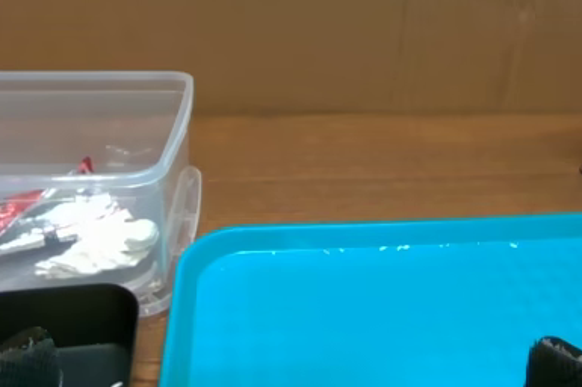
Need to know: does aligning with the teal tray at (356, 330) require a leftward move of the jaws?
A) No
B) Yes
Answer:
A
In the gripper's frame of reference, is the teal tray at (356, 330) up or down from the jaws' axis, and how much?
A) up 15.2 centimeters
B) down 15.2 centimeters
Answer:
B
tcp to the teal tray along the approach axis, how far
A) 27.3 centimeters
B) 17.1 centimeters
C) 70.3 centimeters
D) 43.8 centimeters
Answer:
B
